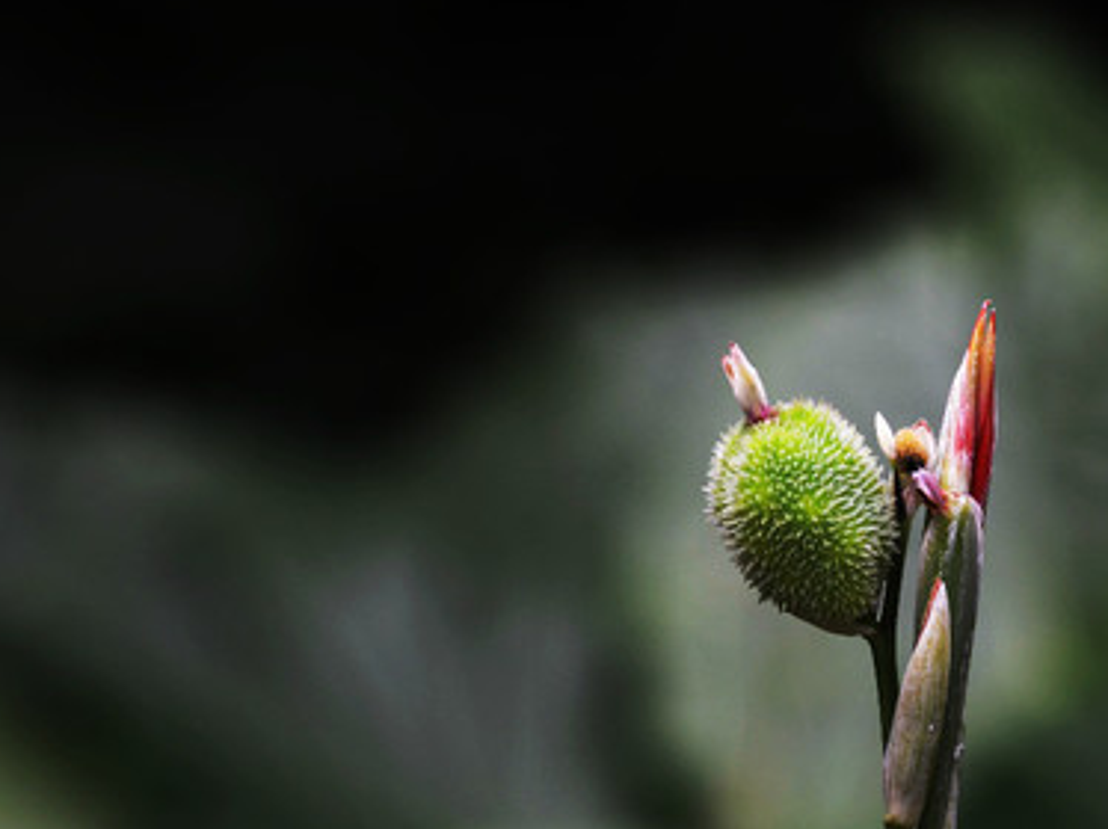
- the small pink bud on stem @ column 970, row 418 width across (centimetres): 0.6
- the spiny seed capsule width across (centimetres): 2.1
- length of the small pink bud on stem @ column 970, row 418 (centimetres): 2.3
- the spiny seed capsule span (centimetres): 3.7
- camera depth of the spiny seed capsule (centimetres): 46.4
